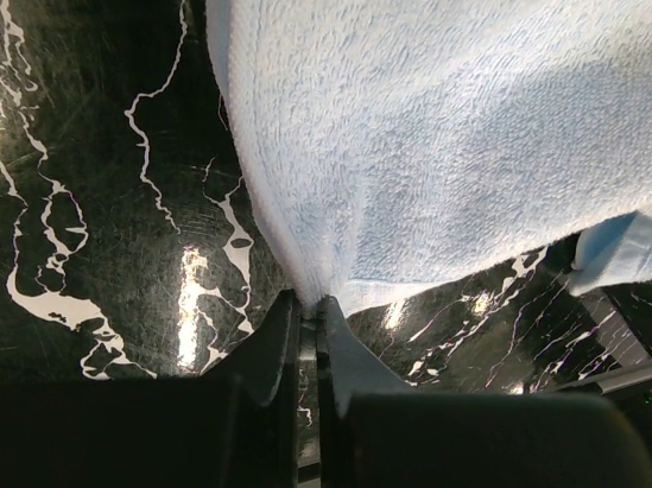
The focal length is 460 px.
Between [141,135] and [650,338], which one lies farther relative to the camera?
[650,338]

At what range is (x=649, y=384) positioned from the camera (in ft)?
1.67

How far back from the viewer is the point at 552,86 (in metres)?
0.15

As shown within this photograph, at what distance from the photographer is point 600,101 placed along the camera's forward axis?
0.514ft

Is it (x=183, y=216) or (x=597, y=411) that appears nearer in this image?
(x=597, y=411)

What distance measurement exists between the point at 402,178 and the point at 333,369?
0.271 ft

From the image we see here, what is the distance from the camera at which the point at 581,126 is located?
0.518ft

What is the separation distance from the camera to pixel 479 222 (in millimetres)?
166

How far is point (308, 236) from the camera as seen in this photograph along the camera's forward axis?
0.14 m

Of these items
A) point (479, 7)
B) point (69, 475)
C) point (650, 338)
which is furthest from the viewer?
point (650, 338)

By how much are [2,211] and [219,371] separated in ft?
0.28

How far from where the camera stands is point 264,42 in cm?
11.5

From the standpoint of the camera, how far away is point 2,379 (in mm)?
165

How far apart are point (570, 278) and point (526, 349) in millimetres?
76

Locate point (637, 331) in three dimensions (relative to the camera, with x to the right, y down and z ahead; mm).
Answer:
(167, 47, 250)

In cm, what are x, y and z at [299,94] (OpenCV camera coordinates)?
(-0.7, -4.1, 12.5)

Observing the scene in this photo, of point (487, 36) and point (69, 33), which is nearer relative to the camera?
point (69, 33)

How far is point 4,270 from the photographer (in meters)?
0.14

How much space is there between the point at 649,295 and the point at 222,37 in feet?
0.82

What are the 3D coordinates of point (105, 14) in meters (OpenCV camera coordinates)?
(-0.051, -0.052, 0.104)

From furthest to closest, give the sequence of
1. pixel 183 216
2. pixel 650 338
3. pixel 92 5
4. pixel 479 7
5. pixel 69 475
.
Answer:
pixel 650 338 > pixel 183 216 > pixel 479 7 > pixel 92 5 > pixel 69 475

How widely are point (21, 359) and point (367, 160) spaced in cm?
14.0

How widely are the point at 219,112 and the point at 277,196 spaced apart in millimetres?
29
